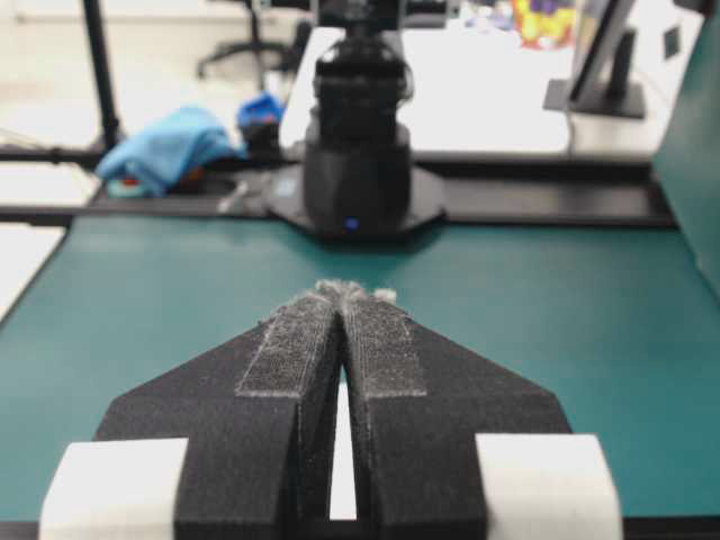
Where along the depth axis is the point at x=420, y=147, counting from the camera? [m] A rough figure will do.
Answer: About 1.05 m
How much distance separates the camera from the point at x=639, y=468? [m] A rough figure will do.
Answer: About 0.52 m
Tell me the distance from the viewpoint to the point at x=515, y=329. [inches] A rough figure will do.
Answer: About 26 in
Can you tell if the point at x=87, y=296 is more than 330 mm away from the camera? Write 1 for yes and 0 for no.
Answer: 1
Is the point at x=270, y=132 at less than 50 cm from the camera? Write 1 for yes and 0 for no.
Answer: 0
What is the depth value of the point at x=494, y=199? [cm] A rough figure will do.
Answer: About 90 cm
